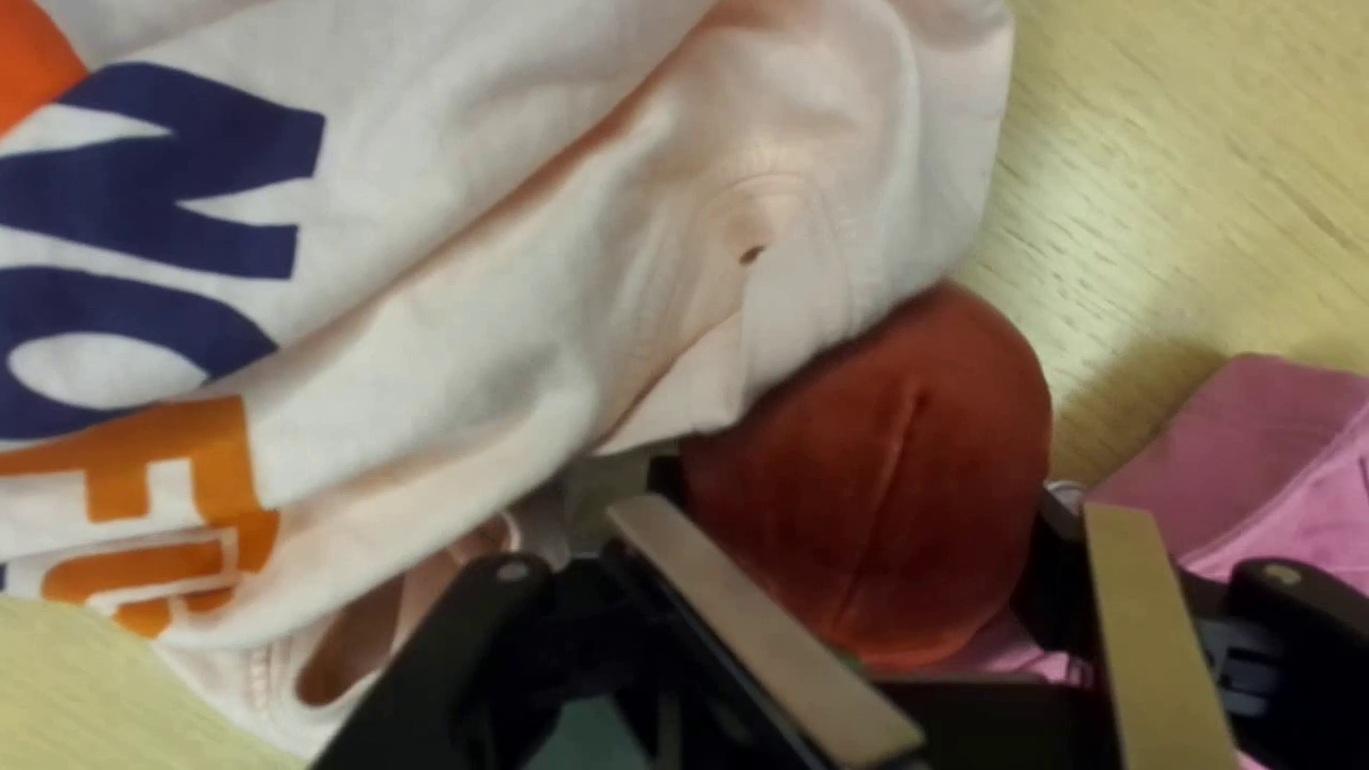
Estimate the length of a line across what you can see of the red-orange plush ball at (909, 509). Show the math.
Physical size ≈ 5.3 cm
Edges: (816, 360), (982, 625)
Apparent size = √((982 − 816)² + (625 − 360)²) = 313 px
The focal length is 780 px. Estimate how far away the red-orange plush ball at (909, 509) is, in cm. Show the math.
Depth = focal length × physical size ÷ apparent size = 780 × 5.3 ÷ 313 = 13.2 cm
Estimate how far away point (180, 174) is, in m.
0.115
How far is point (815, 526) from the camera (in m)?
0.133
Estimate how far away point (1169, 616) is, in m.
0.098
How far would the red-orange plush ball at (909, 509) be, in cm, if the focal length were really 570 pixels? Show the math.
Depth = focal length × physical size ÷ apparent size = 570 × 5.3 ÷ 313 = 9.7 cm
